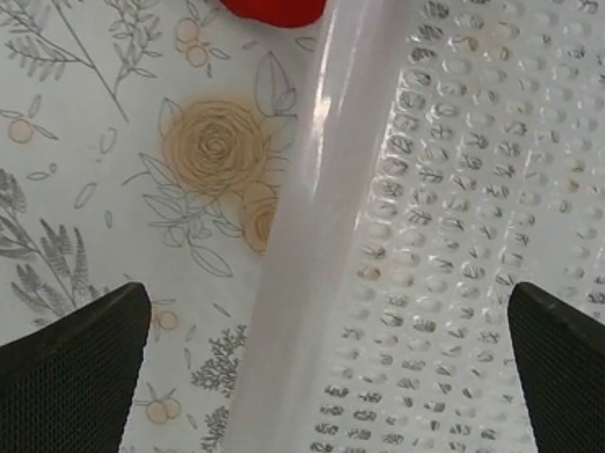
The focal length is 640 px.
Identify the one closer to the camera: pixel (579, 373) or pixel (592, 176). Tell me briefly.
Answer: Of pixel (579, 373) and pixel (592, 176), the camera is closer to pixel (579, 373).
Identify the one closer to the camera: pixel (459, 439) or pixel (587, 448). Tell me briefly.
Answer: Of pixel (459, 439) and pixel (587, 448), the camera is closer to pixel (587, 448).
From the camera, how far is pixel (452, 276)? In inches, please. Tell me briefly.
Answer: From the lens, pixel (452, 276) is about 11.4 in away.
